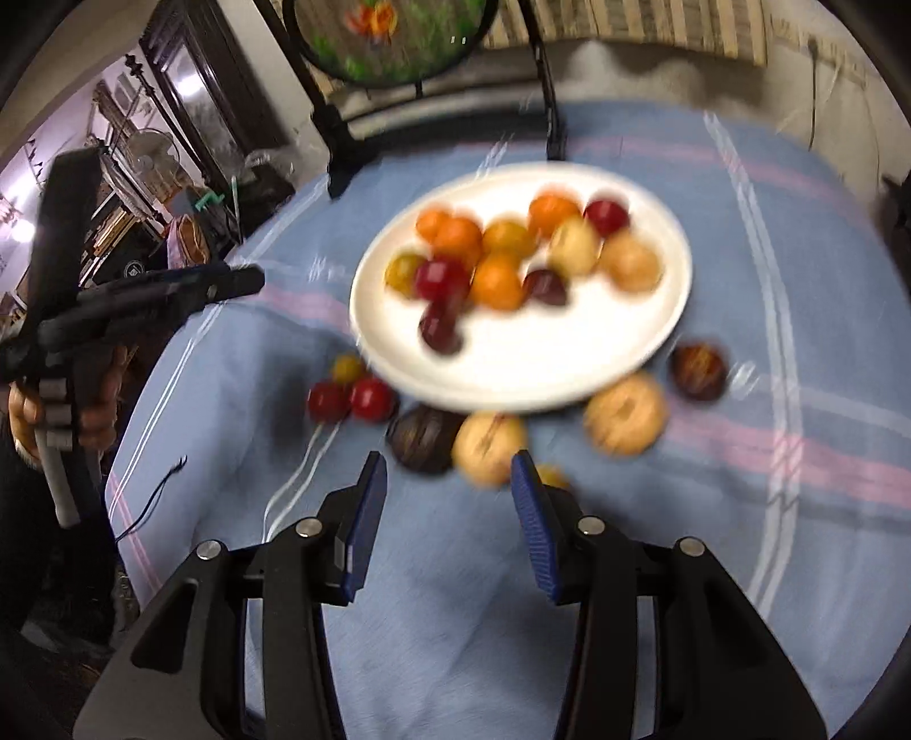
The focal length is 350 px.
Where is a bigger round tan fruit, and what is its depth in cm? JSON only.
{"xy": [488, 438], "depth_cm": 17.9}
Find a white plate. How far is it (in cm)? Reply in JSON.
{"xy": [536, 358], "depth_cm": 21.9}
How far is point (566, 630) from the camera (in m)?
0.134
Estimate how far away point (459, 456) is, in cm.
18.7
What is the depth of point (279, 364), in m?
0.305
